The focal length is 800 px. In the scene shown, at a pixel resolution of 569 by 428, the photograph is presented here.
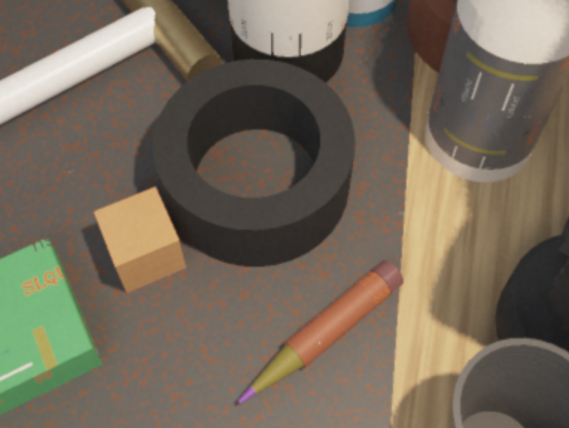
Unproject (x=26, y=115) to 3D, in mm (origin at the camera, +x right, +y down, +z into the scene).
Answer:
(-170, -65, 519)

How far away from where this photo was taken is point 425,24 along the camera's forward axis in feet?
1.68

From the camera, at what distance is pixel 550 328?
1.369 feet

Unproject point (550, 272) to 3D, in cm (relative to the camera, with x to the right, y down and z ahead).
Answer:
(13.9, 3.0, 43.1)

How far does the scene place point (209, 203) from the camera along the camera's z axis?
0.43m

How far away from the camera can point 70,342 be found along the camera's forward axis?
419mm

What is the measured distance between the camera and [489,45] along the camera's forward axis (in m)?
0.39

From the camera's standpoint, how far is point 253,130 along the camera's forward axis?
0.51m

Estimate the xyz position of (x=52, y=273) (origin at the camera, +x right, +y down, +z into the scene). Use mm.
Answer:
(-126, 32, 436)

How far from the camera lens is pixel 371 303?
1.459 ft

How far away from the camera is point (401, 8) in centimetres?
56.1

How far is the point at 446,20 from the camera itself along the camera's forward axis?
493 millimetres
